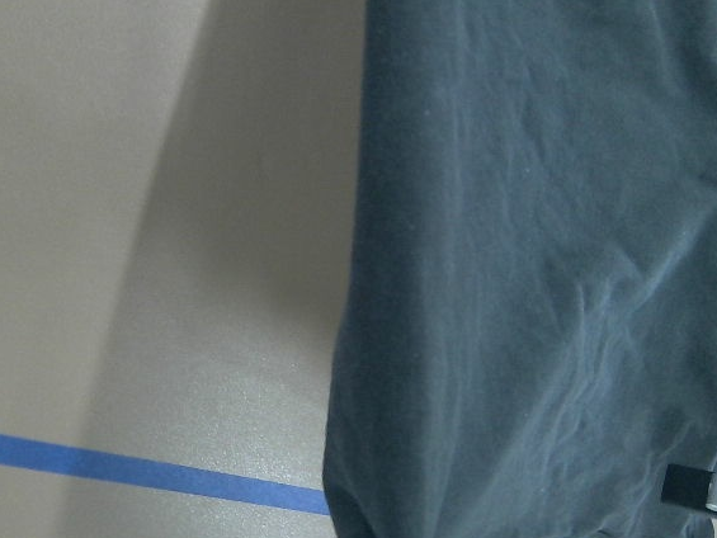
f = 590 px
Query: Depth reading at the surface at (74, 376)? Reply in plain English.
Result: In camera coordinates, the surface at (74, 376) has a depth of 19.6 cm.
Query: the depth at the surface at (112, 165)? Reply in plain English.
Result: Looking through the camera, the surface at (112, 165) is about 19.1 cm away.
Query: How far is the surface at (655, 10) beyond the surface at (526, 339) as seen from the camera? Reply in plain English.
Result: The offset in depth of the surface at (655, 10) relative to the surface at (526, 339) is 4.5 cm.
